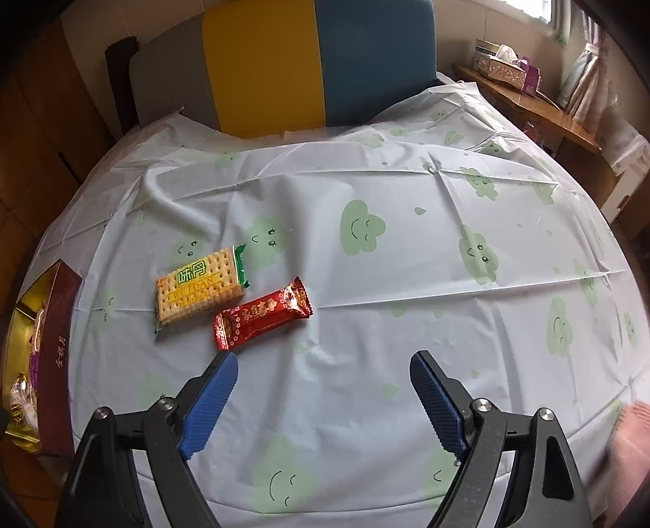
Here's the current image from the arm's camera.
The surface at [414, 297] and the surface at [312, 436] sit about 5.3 inches from each other.
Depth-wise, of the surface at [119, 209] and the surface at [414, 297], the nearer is the surface at [414, 297].
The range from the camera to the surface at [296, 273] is 8.5 inches.
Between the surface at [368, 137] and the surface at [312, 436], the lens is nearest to the surface at [312, 436].
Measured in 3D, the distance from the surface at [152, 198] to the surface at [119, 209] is 3.5 inches.
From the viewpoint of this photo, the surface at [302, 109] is 25.9 inches away.
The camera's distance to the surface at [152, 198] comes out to 11.1 inches.
